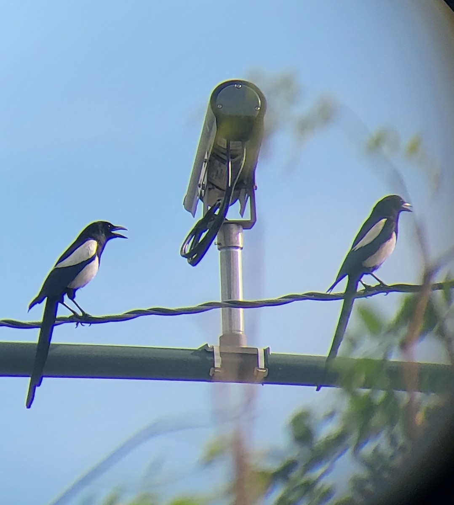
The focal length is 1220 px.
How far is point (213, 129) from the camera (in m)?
2.43
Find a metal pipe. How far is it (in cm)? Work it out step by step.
Position in the image: (231, 283)
Opposite edges: (227, 221), (233, 346)
Apparent size = sqrt((233 - 227)^2 + (346 - 221)^2) = 125 px
Real size: about 25.9 cm
Distance from the camera = focal length * real size / apparent size = 1220 * 25.9 / 125 = 252.8 cm
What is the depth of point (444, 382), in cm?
247.7
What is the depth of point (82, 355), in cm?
244.3
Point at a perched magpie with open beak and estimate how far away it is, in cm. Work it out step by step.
Position in the image: (366, 258)
Opposite edges: (316, 389), (395, 194)
Apparent size = sqrt((395 - 316)^2 + (389 - 194)^2) = 210 px
Real size: about 45.6 cm
Distance from the camera = focal length * real size / apparent size = 1220 * 45.6 / 210 = 264.9 cm
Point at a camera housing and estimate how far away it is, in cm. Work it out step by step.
Position in the image: (224, 163)
Opposite edges: (194, 264), (246, 81)
Apparent size = sqrt((246 - 194)^2 + (264 - 81)^2) = 190 px
Real size: about 38.9 cm
Distance from the camera = focal length * real size / apparent size = 1220 * 38.9 / 190 = 249.8 cm
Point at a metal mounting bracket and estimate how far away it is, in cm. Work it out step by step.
Position in the image: (239, 363)
Opposite edges: (212, 361), (266, 365)
Apparent size = sqrt((266 - 212)^2 + (365 - 361)^2) = 54 px
Real size: about 10.6 cm
Distance from the camera = focal length * real size / apparent size = 1220 * 10.6 / 54 = 239.5 cm
